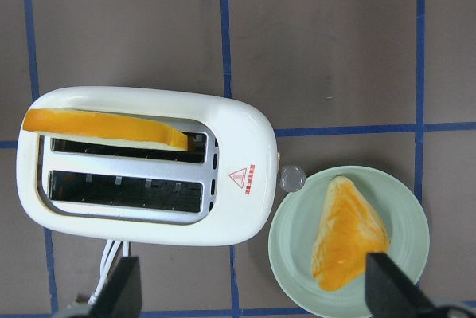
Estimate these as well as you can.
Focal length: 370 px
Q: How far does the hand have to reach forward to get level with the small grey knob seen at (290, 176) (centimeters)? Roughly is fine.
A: 16 centimeters.
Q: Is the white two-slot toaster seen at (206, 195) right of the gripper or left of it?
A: Left.
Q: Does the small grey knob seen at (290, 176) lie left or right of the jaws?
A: Right.
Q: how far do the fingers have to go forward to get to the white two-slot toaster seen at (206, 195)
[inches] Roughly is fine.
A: 6 inches.
